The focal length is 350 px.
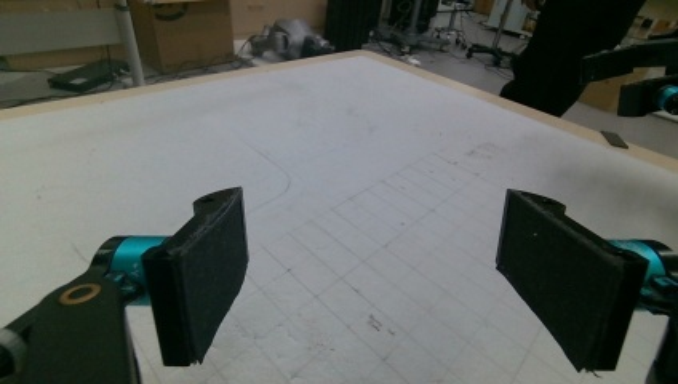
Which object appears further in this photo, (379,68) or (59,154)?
(379,68)

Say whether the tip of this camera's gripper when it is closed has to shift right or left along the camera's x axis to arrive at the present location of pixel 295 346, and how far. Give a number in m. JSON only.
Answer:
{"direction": "left", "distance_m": 0.031}

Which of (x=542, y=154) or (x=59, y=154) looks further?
(x=542, y=154)

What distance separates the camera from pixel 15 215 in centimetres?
21.4

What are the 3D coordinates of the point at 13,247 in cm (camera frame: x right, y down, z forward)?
(-18.4, 3.1, 19.5)

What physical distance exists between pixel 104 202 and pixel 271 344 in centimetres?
15.6

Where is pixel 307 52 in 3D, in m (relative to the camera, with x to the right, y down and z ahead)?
(-0.220, -0.977, 2.415)

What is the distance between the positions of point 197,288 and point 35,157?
28.4cm

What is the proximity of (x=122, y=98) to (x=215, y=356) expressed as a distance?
1.036ft

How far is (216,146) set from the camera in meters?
0.30

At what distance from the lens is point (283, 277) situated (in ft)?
0.65

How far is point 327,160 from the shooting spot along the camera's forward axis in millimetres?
305

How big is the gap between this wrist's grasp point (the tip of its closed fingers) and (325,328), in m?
0.09

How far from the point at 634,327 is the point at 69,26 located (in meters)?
1.99

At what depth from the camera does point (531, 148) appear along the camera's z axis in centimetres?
37.3

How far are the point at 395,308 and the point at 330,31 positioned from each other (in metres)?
3.06

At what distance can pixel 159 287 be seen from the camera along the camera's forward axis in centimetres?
6.5

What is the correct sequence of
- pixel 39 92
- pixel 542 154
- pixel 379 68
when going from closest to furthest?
pixel 542 154 < pixel 379 68 < pixel 39 92

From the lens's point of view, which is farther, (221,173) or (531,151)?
(531,151)

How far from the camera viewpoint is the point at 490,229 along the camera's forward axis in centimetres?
25.4

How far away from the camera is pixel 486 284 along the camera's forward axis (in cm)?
21.1

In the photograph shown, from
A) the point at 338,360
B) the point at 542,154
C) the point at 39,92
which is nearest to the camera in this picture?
the point at 338,360

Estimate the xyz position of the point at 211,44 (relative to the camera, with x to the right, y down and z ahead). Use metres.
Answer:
(-0.848, -0.985, 2.297)

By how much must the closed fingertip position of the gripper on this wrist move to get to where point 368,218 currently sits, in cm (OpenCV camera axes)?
(1.1, 1.1, 13.5)

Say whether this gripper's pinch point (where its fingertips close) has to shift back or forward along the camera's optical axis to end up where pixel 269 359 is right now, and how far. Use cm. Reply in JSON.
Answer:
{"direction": "forward", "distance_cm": 4.7}

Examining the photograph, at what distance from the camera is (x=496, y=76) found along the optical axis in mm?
2900

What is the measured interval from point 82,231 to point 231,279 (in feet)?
0.58
